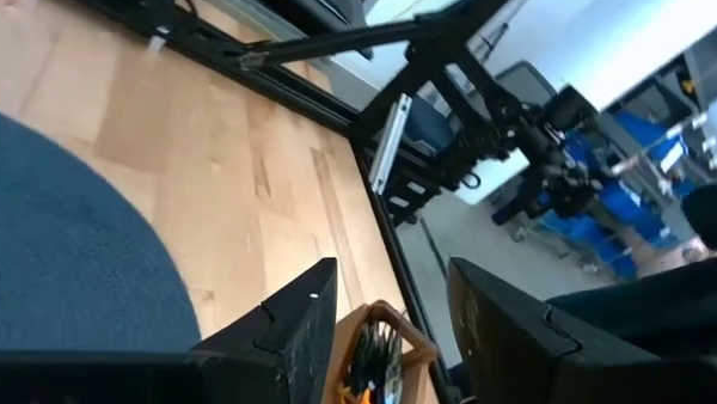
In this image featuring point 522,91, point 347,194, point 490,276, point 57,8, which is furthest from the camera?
point 522,91

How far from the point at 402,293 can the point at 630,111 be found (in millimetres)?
4052

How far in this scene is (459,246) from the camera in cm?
289.6

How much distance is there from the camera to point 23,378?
3.6 cm

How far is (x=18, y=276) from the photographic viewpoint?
216 millimetres

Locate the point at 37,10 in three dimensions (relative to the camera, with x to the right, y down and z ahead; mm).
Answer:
(-290, -174, 348)

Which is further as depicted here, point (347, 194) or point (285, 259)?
point (347, 194)

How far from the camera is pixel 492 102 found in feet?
2.342

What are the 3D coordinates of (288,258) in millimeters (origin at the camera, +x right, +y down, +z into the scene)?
(-67, 55, 373)

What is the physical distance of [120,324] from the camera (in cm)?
23.6

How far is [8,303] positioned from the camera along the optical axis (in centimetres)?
20.6

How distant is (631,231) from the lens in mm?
3887

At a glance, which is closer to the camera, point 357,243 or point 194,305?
point 194,305

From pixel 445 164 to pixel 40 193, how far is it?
2.176 ft

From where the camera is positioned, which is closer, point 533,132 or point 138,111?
point 138,111

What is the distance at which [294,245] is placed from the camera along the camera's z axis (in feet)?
1.286

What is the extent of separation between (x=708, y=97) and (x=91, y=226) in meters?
4.577

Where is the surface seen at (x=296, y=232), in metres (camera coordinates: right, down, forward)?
(-0.064, 0.032, 0.405)

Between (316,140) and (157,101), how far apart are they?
22.3 cm

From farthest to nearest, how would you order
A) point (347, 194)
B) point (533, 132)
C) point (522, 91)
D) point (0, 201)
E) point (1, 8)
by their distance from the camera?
point (522, 91)
point (533, 132)
point (347, 194)
point (1, 8)
point (0, 201)

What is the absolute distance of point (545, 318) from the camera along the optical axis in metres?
0.068

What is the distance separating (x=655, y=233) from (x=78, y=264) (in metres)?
4.643

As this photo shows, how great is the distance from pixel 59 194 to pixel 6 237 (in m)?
0.044
